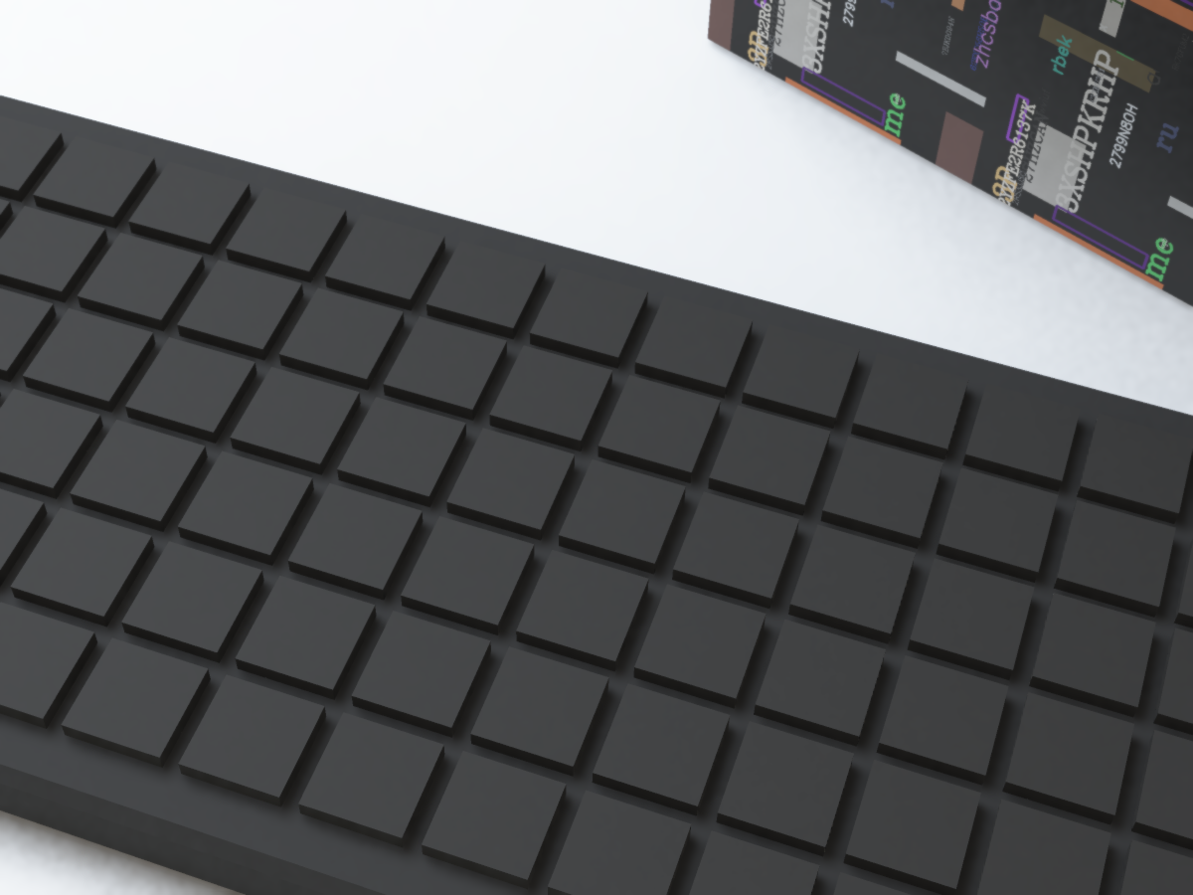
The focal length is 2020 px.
farther of the spot at (423, 143) and the spot at (83, 800): spot at (423, 143)
d(the spot at (551, 420), the spot at (83, 800)) (centimeters): 9.6
depth reading for the spot at (551, 420) (centimeters): 33.3
true distance the spot at (423, 143) to the spot at (812, 677) (centimeters): 14.8
the spot at (1097, 534) z-depth (centimeters): 32.1
the spot at (72, 257) depth (centimeters): 35.4
line length the spot at (1186, 659) to the spot at (72, 257) (centimeters): 19.8
